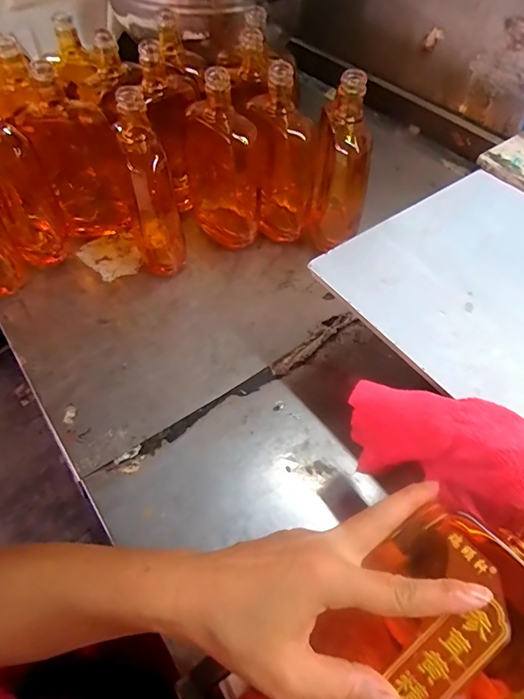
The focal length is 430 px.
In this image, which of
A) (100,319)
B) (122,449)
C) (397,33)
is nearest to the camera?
(122,449)

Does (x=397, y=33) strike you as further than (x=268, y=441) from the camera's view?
Yes

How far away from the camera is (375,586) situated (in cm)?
21.9

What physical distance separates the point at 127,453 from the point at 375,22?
745 mm

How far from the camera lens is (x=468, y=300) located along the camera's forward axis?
352 millimetres

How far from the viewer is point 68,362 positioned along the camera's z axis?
0.456 meters

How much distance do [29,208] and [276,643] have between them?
0.542 metres

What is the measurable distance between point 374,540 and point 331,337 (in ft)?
0.871

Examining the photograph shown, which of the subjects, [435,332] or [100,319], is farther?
[100,319]

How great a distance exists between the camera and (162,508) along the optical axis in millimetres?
373

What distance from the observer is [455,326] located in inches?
13.28

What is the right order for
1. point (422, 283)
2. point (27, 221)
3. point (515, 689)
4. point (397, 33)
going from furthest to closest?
1. point (397, 33)
2. point (27, 221)
3. point (422, 283)
4. point (515, 689)

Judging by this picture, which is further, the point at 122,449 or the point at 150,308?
the point at 150,308

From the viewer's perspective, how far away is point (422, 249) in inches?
14.99

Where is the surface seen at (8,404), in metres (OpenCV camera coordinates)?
(-0.588, 0.129, 0.999)

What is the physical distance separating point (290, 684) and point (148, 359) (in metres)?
0.321

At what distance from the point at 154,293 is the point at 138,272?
1.70 inches

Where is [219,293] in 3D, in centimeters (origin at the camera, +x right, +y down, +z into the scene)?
(-5.2, -6.8, 51.6)

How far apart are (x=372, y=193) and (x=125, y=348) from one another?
1.361ft

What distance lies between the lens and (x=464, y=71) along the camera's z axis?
0.638 metres

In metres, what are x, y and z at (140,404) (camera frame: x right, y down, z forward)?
(-0.120, 0.054, 0.424)

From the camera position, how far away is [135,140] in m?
0.422

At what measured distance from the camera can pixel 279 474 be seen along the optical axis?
38.9 centimetres
